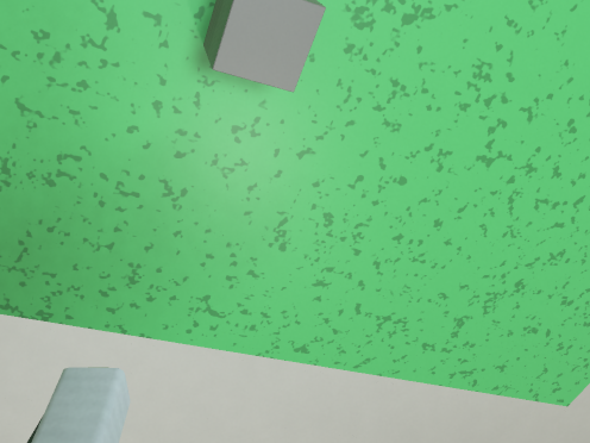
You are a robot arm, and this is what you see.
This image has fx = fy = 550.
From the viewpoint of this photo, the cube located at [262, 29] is 9.4 inches away.
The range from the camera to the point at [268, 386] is 67.3 inches.
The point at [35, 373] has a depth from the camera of 57.4 inches.
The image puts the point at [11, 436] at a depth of 61.7 inches.
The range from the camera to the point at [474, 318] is 17.7 inches.
